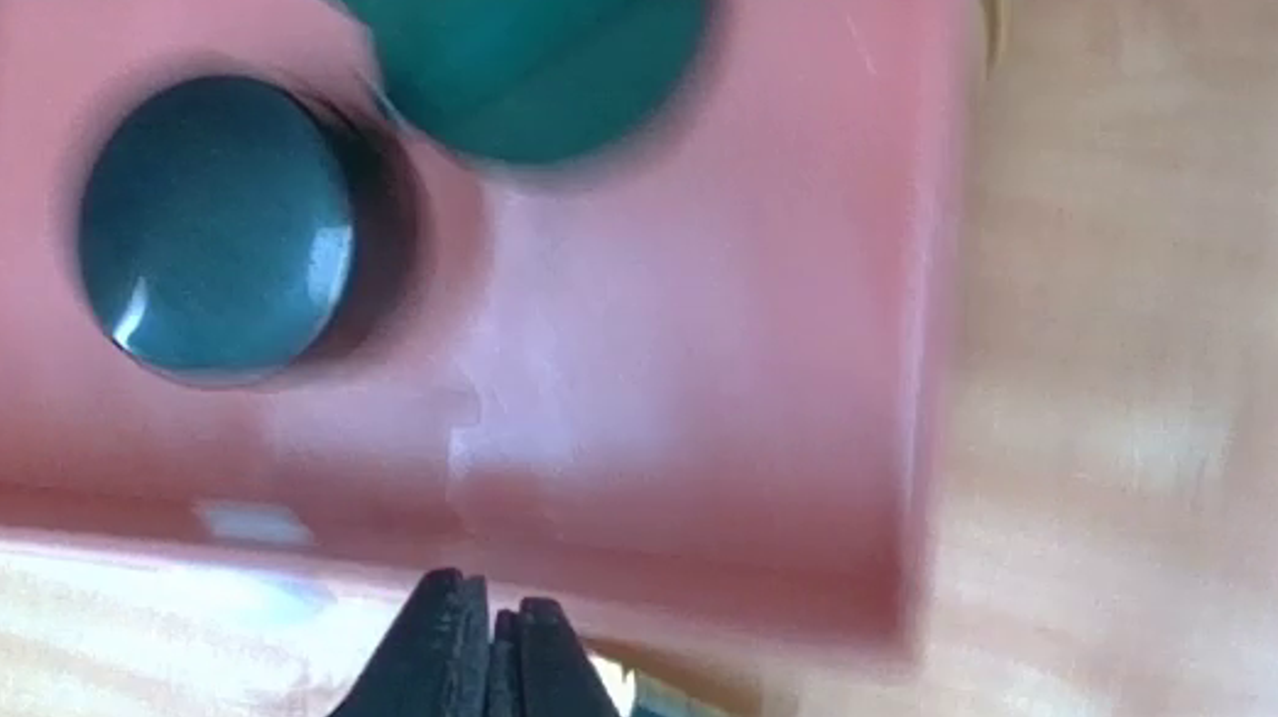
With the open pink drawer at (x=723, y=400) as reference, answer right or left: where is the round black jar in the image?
Left.
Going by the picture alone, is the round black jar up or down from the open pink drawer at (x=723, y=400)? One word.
Up.
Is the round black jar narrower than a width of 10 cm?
Yes.
